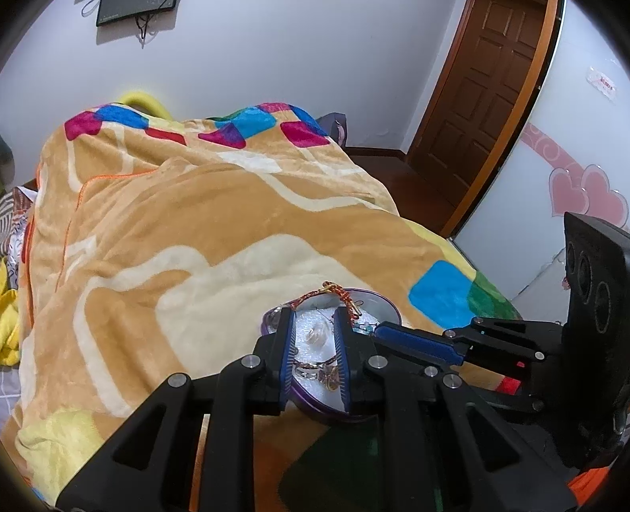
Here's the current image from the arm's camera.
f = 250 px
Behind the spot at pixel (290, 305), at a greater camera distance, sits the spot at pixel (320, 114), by 124.6 cm.
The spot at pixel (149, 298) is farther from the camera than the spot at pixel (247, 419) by 10.9 cm.
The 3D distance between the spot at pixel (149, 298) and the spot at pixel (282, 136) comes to 53.1 cm.
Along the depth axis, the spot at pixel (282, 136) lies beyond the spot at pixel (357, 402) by 50.3 cm.
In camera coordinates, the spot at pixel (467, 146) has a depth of 141.4 cm.
